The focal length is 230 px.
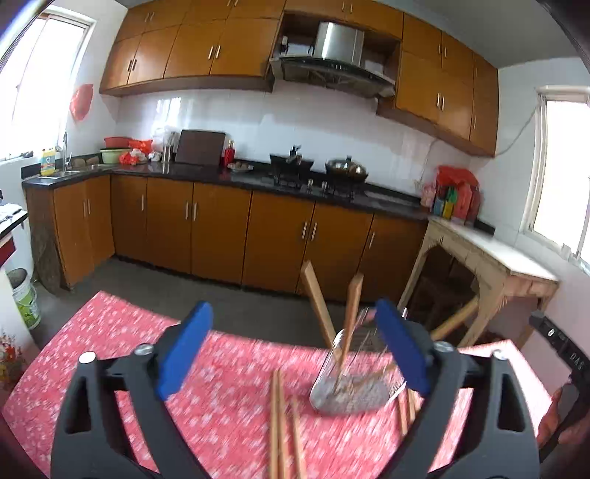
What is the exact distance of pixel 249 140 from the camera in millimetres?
1735

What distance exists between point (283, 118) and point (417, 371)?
191.8cm

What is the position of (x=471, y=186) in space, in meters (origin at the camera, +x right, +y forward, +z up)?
(1.562, 1.520, 0.469)

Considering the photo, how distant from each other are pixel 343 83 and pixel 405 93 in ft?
1.541

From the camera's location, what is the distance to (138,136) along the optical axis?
5.494ft

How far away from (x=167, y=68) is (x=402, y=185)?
2209 mm

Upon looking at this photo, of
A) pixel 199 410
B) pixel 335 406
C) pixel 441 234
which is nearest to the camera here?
pixel 199 410

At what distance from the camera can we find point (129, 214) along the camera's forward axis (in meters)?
1.356

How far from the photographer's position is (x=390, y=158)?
5.812 feet

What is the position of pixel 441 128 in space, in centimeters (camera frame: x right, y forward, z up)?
(114.1, 134.3, 86.3)

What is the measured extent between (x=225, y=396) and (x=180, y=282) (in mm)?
1393

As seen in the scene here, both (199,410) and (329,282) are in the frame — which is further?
(329,282)

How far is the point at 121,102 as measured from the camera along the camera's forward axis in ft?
5.008

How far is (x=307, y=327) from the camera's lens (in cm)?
134.3

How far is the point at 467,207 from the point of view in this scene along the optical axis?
1504 mm

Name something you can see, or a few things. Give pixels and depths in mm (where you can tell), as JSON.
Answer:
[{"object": "red flowered tablecloth", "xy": [122, 350], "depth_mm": 283}, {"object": "clear square glass holder", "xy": [350, 376]}, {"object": "stove", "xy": [313, 177], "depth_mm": 1640}, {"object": "white bucket", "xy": [24, 299]}]

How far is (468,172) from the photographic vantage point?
1628 mm

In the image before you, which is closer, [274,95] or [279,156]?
[279,156]
